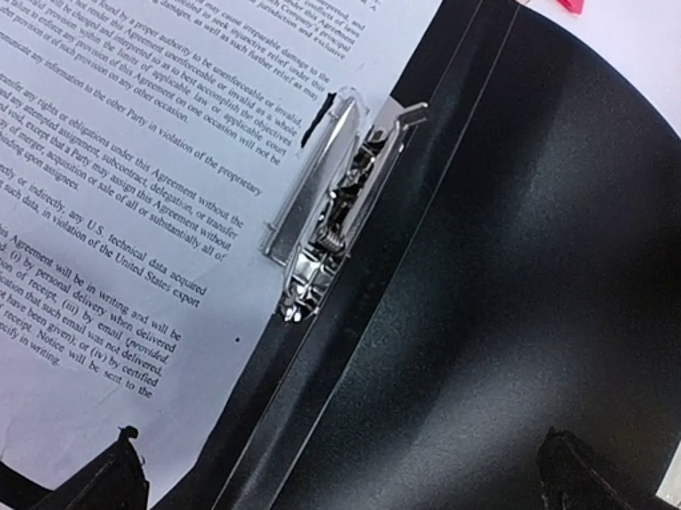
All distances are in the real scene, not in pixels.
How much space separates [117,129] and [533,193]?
17.9cm

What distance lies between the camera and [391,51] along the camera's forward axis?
0.186 metres

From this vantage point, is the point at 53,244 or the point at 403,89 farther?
the point at 403,89

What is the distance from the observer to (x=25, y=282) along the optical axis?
0.130m

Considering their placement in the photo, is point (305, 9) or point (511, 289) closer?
point (305, 9)

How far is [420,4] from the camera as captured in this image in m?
0.192

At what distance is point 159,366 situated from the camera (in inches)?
5.67

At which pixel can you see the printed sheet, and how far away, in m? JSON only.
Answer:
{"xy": [95, 141], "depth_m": 0.141}

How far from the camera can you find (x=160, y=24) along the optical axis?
153mm

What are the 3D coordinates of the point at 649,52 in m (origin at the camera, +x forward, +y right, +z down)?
(0.272, 0.229, -0.146)

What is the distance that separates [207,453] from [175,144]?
106 millimetres

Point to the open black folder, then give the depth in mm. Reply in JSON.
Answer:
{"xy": [548, 248], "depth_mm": 209}

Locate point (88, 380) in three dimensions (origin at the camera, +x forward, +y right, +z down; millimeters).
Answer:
(135, -82, 42)

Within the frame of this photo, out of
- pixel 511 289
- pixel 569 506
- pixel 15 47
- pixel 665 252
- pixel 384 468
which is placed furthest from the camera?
pixel 665 252

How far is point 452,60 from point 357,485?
18.3 centimetres

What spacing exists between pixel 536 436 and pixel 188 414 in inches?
6.23

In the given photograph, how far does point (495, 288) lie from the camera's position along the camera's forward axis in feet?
0.649

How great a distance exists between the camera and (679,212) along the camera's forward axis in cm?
25.3

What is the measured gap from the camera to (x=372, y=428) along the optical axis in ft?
0.562
